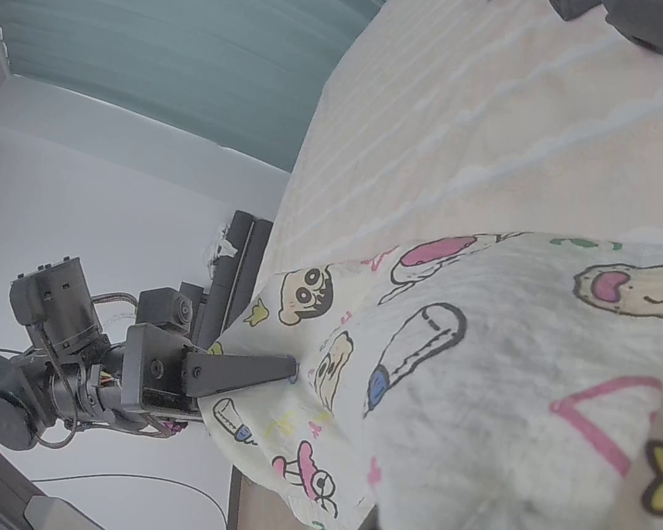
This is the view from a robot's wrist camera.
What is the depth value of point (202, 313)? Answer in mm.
about 2330 mm

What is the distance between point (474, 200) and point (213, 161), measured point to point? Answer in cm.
about 267.3 cm

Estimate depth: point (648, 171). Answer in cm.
about 9.7 cm

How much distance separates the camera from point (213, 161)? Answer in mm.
about 2545 mm

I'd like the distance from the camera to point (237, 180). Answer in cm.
about 261.3 cm

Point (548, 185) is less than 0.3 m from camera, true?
yes

